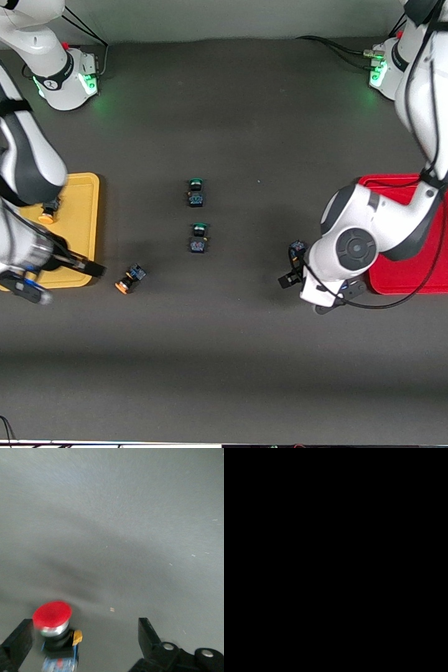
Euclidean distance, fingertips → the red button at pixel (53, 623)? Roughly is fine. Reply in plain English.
From the end effector fingertips to the red button at pixel (53, 623) it is 3 cm.
